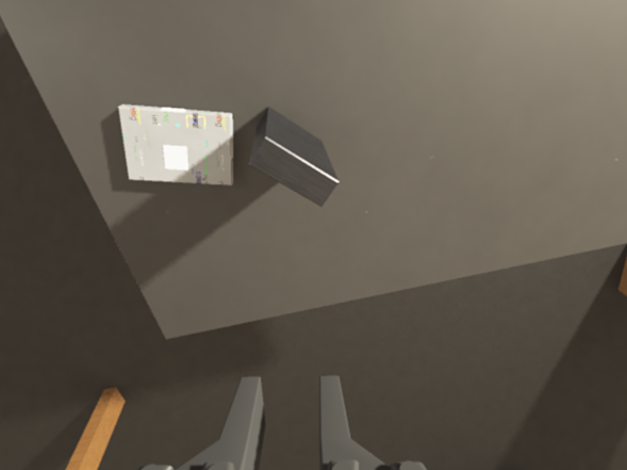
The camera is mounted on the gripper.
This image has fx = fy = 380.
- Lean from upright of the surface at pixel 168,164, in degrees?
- 90 deg
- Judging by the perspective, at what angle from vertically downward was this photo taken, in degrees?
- 28 deg
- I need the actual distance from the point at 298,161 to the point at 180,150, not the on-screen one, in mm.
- 175 mm
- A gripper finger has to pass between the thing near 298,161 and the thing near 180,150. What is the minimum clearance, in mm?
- 26 mm
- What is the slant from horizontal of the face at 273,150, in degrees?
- 1 deg
